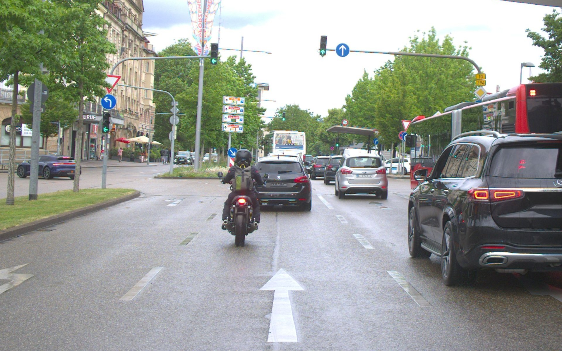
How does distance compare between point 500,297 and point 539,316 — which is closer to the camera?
point 539,316

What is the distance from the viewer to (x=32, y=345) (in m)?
8.06

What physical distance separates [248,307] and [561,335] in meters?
3.15

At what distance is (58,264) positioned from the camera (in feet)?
44.4

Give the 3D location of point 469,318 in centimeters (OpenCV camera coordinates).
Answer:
(184, 140, 966)

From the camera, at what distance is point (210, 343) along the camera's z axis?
27.0 feet

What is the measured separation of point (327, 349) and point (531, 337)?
1.95 m

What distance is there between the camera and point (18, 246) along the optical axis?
16491mm

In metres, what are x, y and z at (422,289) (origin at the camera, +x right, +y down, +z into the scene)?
(1.66, 1.36, 11.63)

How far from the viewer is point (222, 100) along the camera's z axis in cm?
6467

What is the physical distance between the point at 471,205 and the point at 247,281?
9.51 ft

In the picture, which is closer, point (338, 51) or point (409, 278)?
point (409, 278)

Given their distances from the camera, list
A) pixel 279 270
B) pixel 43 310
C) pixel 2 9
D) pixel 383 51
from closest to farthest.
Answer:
pixel 43 310
pixel 279 270
pixel 2 9
pixel 383 51

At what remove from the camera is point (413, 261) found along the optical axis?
1463 cm

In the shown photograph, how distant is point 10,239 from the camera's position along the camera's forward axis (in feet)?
54.8

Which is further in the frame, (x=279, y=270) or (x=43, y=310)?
(x=279, y=270)

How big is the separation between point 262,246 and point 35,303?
691cm

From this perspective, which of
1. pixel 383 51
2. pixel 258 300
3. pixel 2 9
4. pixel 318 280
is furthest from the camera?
pixel 383 51

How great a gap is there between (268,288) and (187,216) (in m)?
12.5

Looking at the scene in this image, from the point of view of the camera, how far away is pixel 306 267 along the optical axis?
13655 millimetres

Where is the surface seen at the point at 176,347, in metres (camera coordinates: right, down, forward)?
(-0.83, 1.41, 8.08)

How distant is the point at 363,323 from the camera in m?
9.24

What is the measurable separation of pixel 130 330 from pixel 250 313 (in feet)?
4.97
